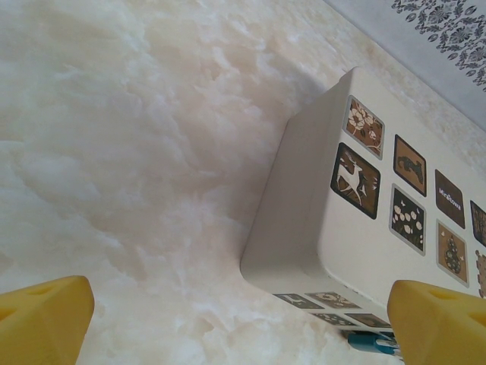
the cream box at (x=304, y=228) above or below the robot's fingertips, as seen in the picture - Above
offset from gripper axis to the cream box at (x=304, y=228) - 3.7 centimetres right and 2.6 centimetres down
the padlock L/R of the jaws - Right
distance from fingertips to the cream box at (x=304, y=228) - 8.8 centimetres
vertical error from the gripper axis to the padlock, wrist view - 13.2 centimetres down
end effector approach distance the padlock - 8.0 centimetres
